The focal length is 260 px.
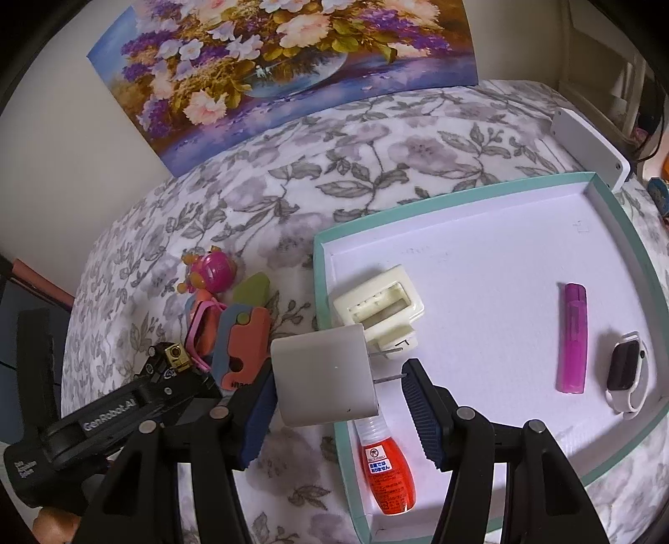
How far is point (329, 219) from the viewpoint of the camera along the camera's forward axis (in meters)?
0.23

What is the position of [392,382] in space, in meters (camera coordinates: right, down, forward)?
(0.036, 0.059, 0.163)

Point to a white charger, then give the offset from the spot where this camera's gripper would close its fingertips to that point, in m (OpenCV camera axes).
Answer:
(322,376), offset (-0.008, -0.004, -0.030)

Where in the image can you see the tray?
[610, 201]

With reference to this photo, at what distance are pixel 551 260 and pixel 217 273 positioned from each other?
28.9cm

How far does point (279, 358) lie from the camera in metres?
0.10

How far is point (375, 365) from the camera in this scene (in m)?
0.17

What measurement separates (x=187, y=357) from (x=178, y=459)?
121 millimetres

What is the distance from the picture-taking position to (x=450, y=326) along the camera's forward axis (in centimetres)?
16.4

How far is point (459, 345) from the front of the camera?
15.8cm

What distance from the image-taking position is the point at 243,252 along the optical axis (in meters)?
0.25

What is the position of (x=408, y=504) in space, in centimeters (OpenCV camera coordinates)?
(4.2, 12.5, 11.2)

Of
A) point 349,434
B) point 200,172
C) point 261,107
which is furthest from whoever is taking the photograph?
point 200,172

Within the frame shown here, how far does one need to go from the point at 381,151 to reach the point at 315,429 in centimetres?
27.6

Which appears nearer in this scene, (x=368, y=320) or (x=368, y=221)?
(x=368, y=320)

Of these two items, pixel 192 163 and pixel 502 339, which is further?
pixel 192 163

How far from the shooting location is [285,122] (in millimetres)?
346

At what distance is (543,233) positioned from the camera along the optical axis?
162 mm

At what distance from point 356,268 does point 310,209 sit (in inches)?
3.48
